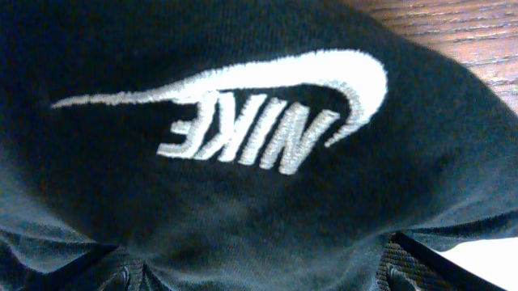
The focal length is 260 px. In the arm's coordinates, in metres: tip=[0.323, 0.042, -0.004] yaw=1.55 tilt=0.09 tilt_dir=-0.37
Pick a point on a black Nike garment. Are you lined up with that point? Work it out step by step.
Black Nike garment: at (242, 201)
Going straight down, the gripper lands at: (257, 239)
Error right in the picture ≈ -0.004 m
Error up in the picture ≈ 0.025 m
Picture right, in the arm's axes = (cos(yaw), sin(yaw)) = (cos(1.55), sin(1.55)) = (0.021, 1.000)
Picture up, in the arm's axes = (-sin(yaw), cos(yaw)) = (-1.000, 0.021)
Move = error right × picture right + error up × picture up = -0.004 × (0.021, 1.000) + 0.025 × (-1.000, 0.021) = (-0.025, -0.003) m
New position = tip + move = (0.323, 0.042) + (-0.025, -0.003) = (0.298, 0.039) m
Length of the move = √((-0.025)² + (-0.003)²) = 0.025 m
Lined up (within 0.02 m)? 0.025 ≥ 0.02, so no
